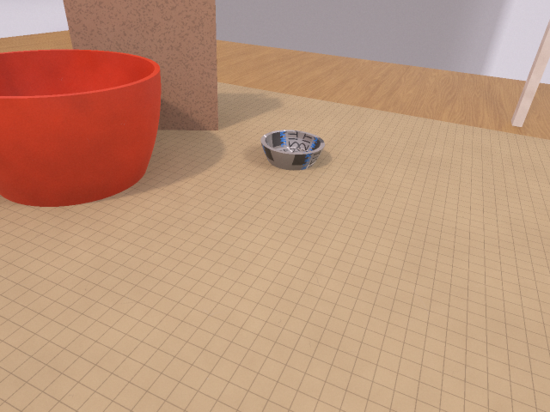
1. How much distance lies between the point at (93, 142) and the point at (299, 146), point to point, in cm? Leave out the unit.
18
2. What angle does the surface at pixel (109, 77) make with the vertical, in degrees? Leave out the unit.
7
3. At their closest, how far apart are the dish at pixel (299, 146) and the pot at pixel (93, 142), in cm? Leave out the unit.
8
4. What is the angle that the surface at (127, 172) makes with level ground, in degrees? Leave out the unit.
70
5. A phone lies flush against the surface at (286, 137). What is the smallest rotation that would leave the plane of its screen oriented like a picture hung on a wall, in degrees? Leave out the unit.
20
